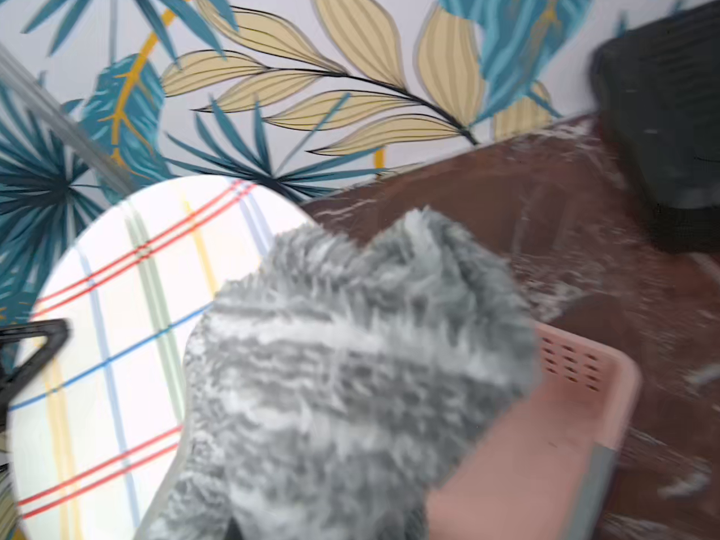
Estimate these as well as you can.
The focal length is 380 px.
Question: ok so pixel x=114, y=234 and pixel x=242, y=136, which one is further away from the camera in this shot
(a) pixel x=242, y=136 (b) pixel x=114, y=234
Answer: (a) pixel x=242, y=136

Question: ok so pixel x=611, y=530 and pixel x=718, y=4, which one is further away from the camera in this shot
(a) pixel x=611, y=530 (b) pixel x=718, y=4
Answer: (b) pixel x=718, y=4

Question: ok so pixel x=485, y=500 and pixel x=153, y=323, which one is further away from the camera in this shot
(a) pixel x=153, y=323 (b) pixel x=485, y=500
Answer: (b) pixel x=485, y=500

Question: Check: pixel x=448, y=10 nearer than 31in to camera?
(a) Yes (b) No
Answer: (a) Yes

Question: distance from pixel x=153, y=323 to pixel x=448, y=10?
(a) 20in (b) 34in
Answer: (a) 20in

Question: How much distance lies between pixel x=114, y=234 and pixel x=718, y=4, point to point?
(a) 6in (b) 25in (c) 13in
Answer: (b) 25in

